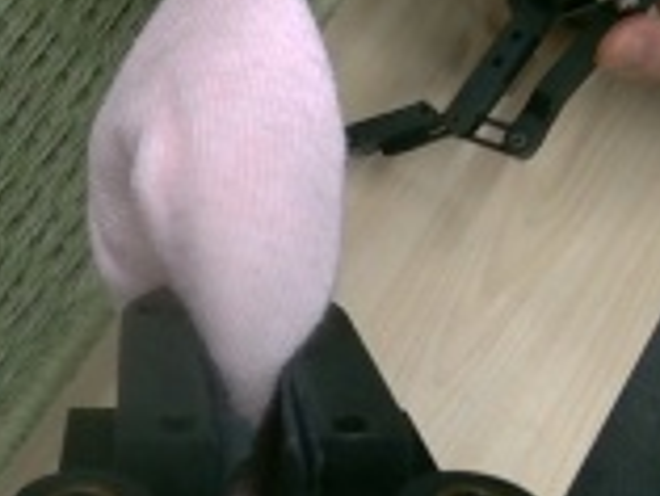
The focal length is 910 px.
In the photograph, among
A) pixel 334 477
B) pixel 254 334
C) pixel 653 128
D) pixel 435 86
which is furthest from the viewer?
pixel 653 128

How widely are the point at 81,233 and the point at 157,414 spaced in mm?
238

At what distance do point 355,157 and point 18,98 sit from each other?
5.22 inches

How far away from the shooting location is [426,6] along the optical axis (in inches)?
15.67

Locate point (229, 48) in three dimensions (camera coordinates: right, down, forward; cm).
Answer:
(-1.1, -2.0, 9.4)

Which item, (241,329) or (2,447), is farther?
(2,447)

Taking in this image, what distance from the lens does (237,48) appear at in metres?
0.09

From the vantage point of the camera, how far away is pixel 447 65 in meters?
0.40

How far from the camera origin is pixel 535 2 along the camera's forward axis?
334 millimetres

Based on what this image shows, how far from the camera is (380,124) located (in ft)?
1.12

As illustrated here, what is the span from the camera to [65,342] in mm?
187

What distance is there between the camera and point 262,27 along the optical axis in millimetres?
94

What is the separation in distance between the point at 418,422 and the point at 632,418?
17.0 cm

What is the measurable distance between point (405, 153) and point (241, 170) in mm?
289

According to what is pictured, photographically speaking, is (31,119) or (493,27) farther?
(493,27)

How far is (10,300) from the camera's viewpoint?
0.29 metres

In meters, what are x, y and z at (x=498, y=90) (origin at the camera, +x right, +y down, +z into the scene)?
(0.056, -0.054, 0.340)
